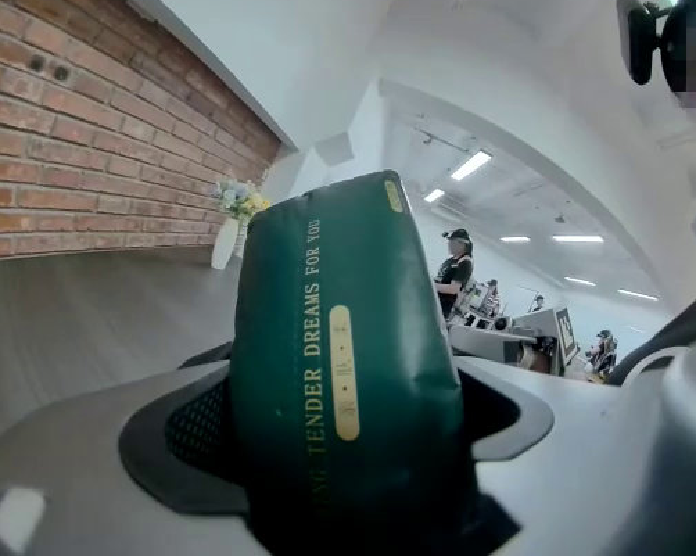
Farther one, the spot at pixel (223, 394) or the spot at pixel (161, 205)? The spot at pixel (161, 205).
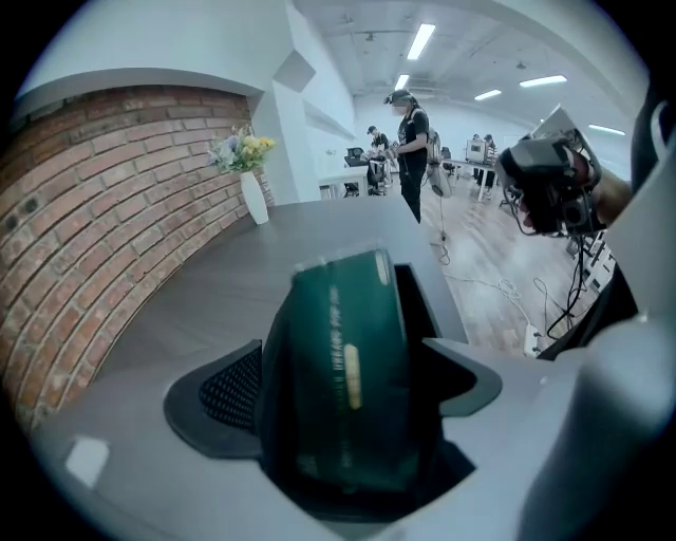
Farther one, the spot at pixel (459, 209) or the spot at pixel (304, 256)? The spot at pixel (459, 209).
